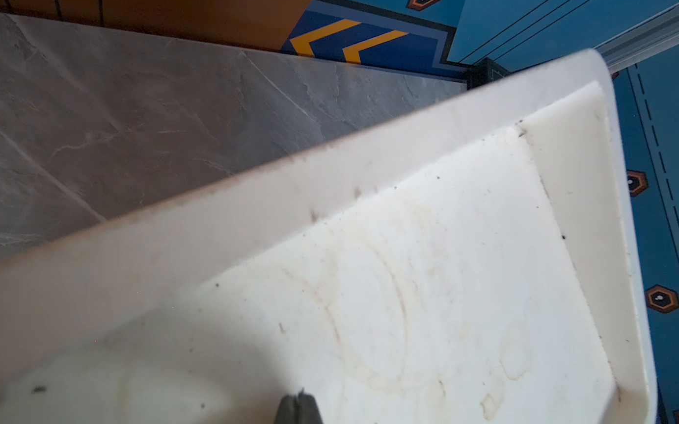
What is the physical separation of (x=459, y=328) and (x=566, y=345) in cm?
8.2

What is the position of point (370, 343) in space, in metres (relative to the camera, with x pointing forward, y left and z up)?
(0.108, -0.009, -0.040)

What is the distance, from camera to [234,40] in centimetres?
38.1

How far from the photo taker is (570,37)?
0.599m

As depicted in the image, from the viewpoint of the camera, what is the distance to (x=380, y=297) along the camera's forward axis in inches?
4.41

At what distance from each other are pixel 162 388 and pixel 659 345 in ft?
2.844

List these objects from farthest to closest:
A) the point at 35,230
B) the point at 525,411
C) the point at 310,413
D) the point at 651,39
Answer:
the point at 651,39 > the point at 35,230 > the point at 525,411 > the point at 310,413

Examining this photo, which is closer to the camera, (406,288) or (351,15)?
(406,288)

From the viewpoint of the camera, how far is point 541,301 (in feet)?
0.556

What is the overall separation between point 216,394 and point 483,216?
0.409 feet

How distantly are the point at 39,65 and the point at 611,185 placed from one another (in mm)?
418

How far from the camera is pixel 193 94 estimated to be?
33.4 cm

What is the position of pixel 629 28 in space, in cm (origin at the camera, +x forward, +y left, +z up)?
(61.5, -47.1, 28.1)

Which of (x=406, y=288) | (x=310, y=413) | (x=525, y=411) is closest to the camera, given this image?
(x=310, y=413)

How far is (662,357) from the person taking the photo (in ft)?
2.143

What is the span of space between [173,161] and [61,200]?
0.098 meters

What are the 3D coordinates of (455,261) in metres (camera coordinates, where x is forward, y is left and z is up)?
(0.136, -0.045, -0.019)

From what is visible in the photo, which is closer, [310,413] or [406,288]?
[310,413]

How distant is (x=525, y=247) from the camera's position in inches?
6.64

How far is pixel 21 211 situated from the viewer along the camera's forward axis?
0.237m

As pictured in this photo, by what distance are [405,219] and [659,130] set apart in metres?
0.754

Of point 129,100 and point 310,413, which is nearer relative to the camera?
point 310,413

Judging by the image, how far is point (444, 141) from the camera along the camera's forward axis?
10.4 centimetres
